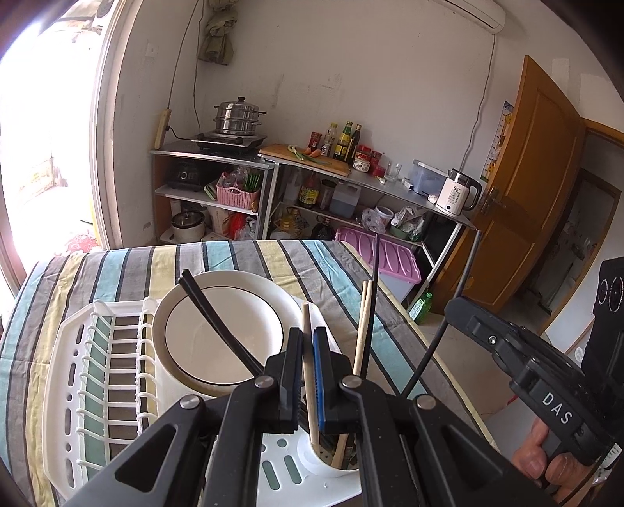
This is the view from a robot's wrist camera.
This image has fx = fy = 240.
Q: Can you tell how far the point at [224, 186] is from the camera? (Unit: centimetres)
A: 113.6 cm.
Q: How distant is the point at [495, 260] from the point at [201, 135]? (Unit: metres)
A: 1.950 m.
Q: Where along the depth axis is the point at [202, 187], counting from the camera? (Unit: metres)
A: 1.207 m.
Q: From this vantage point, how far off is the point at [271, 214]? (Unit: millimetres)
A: 1298 mm.
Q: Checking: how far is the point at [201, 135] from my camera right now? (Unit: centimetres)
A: 101.1 cm.
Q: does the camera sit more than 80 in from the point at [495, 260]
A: Nope.
